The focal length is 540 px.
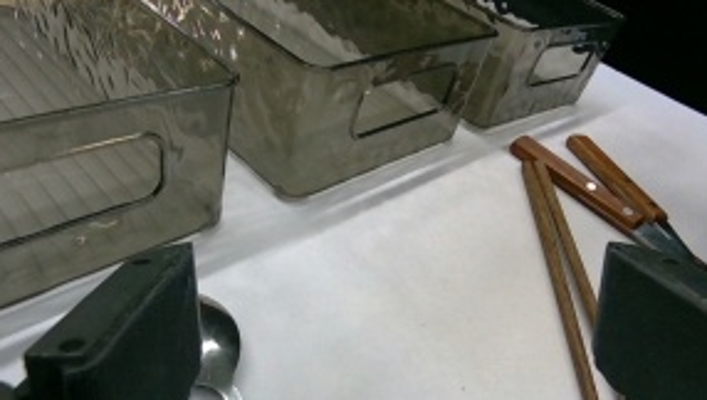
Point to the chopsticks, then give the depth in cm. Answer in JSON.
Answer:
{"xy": [567, 307], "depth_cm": 26.1}

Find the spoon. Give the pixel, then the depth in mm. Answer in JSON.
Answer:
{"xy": [221, 356], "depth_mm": 199}

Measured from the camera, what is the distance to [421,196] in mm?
314

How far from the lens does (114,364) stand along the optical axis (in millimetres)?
67

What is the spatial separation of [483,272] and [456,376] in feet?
0.229

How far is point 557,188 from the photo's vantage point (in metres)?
0.353

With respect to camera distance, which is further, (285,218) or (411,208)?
(411,208)

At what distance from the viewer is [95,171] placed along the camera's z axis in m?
0.218

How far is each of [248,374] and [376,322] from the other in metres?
0.061

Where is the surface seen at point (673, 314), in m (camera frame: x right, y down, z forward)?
(0.047, 0.017, 0.078)

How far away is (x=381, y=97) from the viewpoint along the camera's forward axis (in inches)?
11.25

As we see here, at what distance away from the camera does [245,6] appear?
0.478 meters

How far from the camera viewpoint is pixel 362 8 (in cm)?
41.4

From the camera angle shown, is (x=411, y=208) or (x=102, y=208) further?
(x=411, y=208)

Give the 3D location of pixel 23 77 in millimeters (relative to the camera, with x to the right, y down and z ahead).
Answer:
(-190, -70, 314)

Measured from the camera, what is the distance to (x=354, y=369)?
0.209 m

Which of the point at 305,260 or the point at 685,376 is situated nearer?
the point at 685,376

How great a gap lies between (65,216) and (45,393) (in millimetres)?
165

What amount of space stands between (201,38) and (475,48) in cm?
15.3
